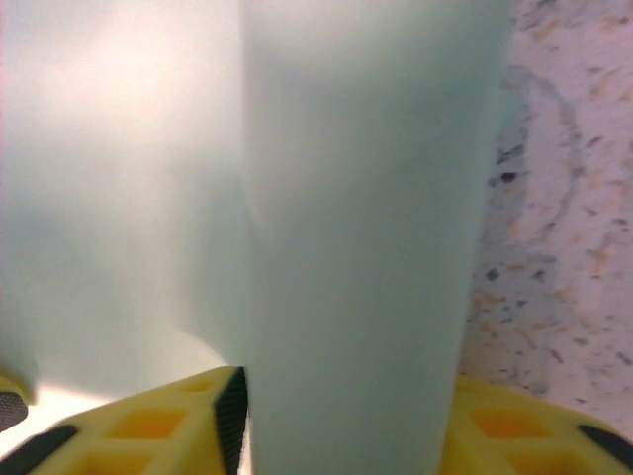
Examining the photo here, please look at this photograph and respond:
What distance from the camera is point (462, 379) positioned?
8.0 cm

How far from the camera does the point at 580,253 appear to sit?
0.076 metres

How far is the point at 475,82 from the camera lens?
0.234 ft

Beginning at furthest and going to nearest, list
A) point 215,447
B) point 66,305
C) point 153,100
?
point 66,305, point 153,100, point 215,447

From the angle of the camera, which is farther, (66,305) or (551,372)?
(66,305)

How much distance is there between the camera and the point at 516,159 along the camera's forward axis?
75 millimetres

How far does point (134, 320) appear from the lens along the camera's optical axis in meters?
0.115

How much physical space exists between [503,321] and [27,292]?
0.142m

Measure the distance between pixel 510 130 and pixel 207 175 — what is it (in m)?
0.068

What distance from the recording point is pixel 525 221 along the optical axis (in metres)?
0.077

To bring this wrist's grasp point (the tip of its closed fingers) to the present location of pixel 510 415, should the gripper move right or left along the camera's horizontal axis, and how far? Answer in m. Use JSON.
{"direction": "right", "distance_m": 0.033}

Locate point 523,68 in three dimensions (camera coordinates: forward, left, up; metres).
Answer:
(0.070, -0.038, 0.032)

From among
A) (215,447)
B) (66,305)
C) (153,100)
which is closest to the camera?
(215,447)

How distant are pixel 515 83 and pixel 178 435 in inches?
3.34

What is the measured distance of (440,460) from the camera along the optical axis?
6.3 cm

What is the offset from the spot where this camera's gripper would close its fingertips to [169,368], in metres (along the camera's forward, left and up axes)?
(0.023, 0.046, -0.004)

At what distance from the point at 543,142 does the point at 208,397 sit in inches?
3.14

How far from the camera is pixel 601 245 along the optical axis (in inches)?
2.92

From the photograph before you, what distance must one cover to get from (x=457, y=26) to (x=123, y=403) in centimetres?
9.2

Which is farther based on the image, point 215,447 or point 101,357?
point 101,357

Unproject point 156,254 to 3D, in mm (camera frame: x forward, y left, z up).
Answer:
(106, 44, -4)

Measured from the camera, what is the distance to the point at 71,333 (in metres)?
0.124

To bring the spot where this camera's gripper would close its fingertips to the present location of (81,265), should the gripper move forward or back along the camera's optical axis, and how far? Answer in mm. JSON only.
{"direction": "forward", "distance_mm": 22}

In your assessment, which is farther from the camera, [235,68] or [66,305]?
[66,305]

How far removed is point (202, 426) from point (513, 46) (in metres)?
0.086

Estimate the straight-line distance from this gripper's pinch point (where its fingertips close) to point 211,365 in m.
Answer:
0.036

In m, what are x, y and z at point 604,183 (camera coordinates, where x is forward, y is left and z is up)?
(0.072, -0.054, 0.011)
